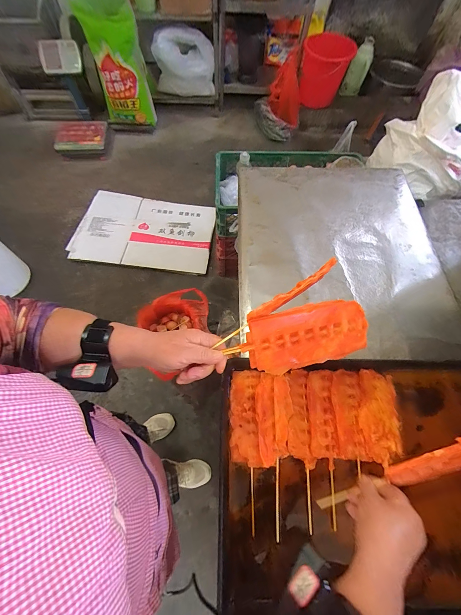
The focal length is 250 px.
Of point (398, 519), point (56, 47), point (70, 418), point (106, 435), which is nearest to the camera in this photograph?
point (70, 418)

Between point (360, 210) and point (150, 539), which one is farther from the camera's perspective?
point (360, 210)

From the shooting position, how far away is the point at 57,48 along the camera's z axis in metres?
1.321

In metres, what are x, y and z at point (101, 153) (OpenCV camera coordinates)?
(-0.882, -1.047, 1.721)

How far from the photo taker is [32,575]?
0.168m

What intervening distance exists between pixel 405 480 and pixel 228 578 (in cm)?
32.6

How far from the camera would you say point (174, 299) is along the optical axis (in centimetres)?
110.0

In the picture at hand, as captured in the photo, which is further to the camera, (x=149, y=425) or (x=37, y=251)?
(x=37, y=251)

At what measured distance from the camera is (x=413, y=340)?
0.597 m

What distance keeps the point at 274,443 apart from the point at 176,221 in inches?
56.83

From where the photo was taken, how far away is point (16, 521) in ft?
0.576

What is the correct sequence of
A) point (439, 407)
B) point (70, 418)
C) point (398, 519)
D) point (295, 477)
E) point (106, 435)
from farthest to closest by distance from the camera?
point (439, 407) → point (295, 477) → point (106, 435) → point (398, 519) → point (70, 418)

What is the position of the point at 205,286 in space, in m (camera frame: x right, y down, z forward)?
(-0.150, -0.122, 1.506)

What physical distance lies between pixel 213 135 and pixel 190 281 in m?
1.220

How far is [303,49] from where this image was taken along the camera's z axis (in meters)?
1.701

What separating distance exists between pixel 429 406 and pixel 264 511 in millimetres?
404

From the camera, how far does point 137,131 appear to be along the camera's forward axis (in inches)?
73.11

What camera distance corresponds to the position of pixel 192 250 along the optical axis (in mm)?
1539

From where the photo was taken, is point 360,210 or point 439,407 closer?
point 439,407

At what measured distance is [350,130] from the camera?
4.389 feet

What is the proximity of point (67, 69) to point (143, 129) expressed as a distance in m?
0.521

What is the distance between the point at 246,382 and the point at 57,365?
1.121 ft

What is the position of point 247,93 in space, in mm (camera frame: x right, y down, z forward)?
(139, -1753, 2066)
